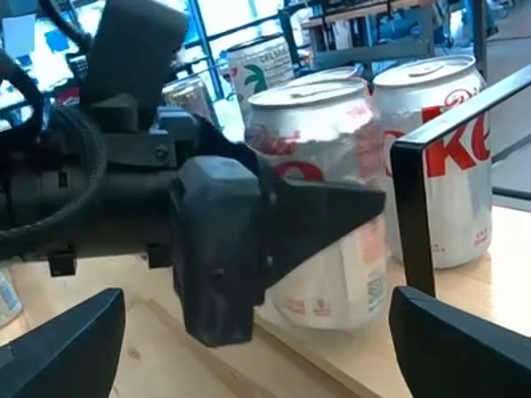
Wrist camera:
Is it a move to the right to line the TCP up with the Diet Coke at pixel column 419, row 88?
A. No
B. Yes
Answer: B
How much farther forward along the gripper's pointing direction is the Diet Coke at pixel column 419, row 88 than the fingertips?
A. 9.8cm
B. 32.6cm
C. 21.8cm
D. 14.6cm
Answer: D
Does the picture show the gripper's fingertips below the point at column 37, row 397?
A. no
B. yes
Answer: A
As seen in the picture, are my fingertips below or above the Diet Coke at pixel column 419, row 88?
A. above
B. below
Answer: B
